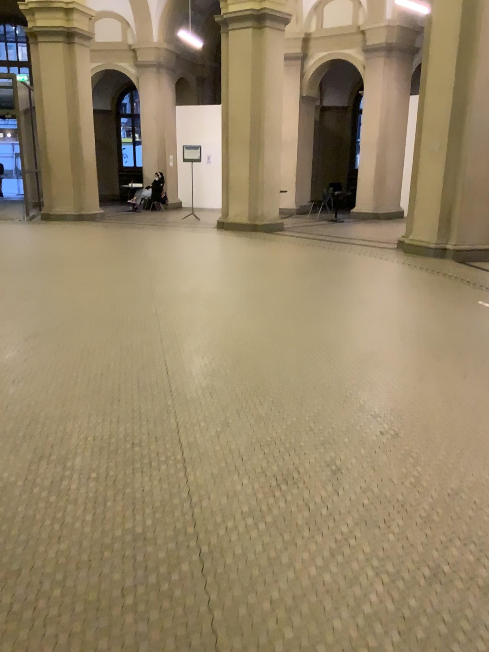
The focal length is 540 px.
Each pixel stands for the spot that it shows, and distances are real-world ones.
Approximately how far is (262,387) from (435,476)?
1.25m

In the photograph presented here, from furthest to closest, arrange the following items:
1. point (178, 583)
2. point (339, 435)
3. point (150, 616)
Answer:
point (339, 435)
point (178, 583)
point (150, 616)

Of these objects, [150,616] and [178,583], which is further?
[178,583]

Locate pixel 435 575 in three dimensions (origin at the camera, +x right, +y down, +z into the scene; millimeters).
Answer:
(667, 892, 1883)

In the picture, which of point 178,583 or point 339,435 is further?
point 339,435

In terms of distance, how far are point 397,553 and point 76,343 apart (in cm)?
295

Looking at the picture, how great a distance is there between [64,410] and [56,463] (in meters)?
0.59

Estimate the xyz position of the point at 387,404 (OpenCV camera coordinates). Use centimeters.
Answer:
(85, 51, 322)

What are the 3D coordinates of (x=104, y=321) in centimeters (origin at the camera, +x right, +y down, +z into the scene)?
(-122, 2, 474)

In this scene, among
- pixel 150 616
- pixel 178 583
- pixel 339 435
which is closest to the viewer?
pixel 150 616

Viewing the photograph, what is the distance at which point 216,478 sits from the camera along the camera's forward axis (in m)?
2.45

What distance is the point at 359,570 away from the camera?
1.89 meters

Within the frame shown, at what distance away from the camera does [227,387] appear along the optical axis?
344 cm

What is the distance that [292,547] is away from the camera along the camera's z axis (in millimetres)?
2002

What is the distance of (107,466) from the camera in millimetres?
2537

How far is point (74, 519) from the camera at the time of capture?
2.15m

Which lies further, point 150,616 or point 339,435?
point 339,435

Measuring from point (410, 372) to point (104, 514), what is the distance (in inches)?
92.3

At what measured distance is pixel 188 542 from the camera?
2031 millimetres

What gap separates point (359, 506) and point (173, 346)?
2.23m

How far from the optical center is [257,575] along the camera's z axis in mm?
1859

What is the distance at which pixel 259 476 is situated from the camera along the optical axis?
97.4 inches

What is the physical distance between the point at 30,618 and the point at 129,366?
2163 mm
